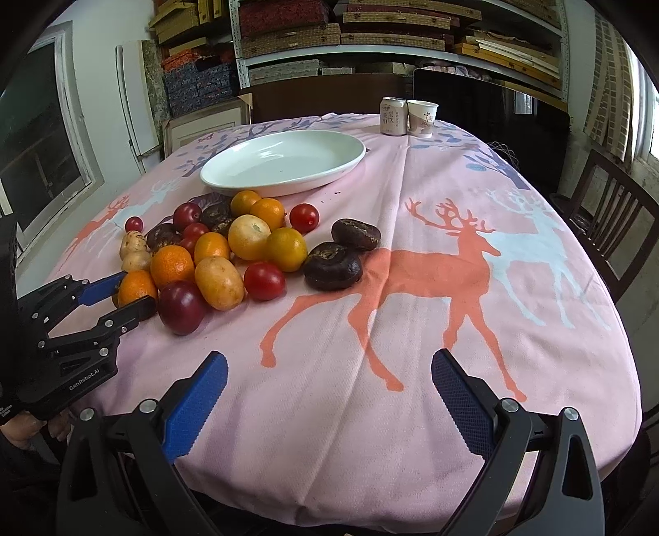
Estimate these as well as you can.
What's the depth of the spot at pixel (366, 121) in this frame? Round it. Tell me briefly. The camera is 60 cm from the spot at pixel (366, 121).
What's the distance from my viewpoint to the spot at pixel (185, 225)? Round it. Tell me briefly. Approximately 26 cm.
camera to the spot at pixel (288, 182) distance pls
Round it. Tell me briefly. Its depth is about 27 cm.
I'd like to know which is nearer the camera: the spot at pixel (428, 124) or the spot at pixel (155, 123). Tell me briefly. The closer one is the spot at pixel (428, 124).
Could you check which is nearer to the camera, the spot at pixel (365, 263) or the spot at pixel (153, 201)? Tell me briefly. The nearer one is the spot at pixel (365, 263).
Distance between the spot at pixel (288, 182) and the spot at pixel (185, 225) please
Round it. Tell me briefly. ~13 cm
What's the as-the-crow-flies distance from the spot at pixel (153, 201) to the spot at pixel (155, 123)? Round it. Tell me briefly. Looks like 143 cm.
